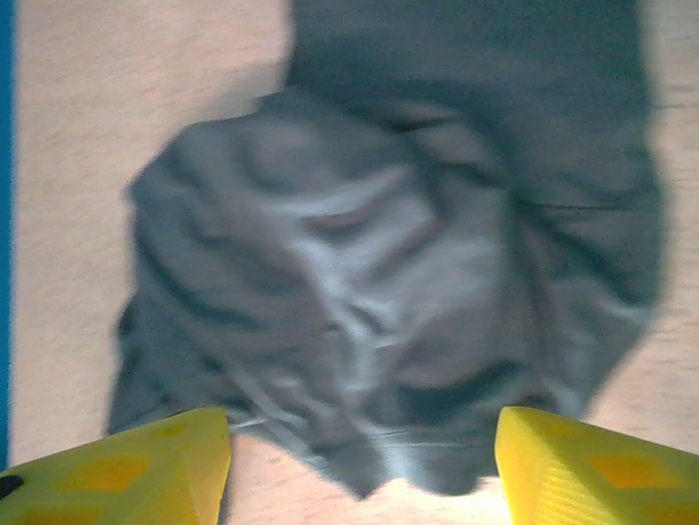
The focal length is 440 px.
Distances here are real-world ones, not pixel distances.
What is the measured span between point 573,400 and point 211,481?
20.6 centimetres

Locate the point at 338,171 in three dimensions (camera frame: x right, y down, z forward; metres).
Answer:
(-0.006, -0.046, 0.223)

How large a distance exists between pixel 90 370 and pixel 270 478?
228 millimetres

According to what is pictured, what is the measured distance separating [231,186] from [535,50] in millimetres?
183

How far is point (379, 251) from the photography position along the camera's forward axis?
22.5 cm

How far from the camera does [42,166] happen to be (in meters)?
0.461

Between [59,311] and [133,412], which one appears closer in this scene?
[133,412]

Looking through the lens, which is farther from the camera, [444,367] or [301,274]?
[301,274]

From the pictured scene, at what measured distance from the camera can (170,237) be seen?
12.16 inches

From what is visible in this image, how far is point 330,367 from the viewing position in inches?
11.49

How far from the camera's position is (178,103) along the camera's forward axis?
360 millimetres

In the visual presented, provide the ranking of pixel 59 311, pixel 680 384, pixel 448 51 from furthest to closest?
pixel 59 311, pixel 448 51, pixel 680 384

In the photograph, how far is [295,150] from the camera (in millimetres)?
233

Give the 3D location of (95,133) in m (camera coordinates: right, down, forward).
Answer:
(-0.240, -0.121, 0.415)

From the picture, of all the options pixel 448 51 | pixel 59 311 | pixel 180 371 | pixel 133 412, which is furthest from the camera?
pixel 59 311

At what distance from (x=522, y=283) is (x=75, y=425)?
0.458m

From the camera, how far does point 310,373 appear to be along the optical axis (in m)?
0.297

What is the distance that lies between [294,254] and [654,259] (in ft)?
0.626

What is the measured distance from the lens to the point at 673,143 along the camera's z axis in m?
0.203

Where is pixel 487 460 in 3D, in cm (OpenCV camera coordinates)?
(7.1, 10.2, 22.4)

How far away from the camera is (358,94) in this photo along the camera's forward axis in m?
0.280

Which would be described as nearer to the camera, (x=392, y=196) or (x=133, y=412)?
(x=392, y=196)

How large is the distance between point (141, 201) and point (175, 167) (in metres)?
0.044
